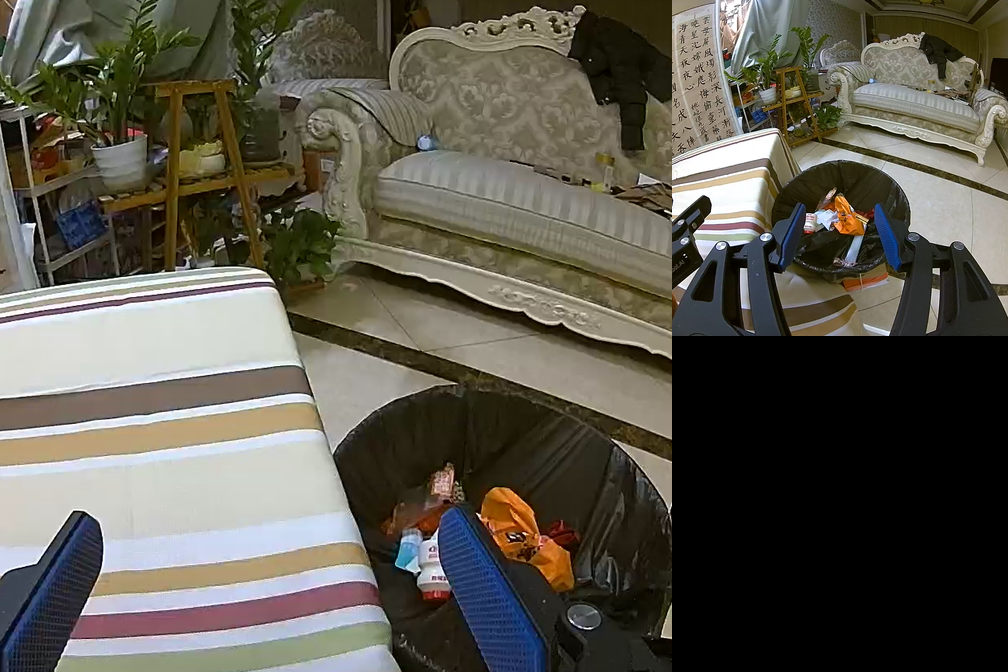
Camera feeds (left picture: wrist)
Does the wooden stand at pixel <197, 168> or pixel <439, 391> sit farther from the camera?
wooden stand at pixel <197, 168>
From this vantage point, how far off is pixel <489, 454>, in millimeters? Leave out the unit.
434
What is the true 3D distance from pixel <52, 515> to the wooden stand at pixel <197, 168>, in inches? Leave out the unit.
46.0
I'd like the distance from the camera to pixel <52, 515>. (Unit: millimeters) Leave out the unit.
201
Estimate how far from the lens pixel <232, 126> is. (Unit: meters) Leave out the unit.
1.191
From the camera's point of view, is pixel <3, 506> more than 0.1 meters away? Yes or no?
yes
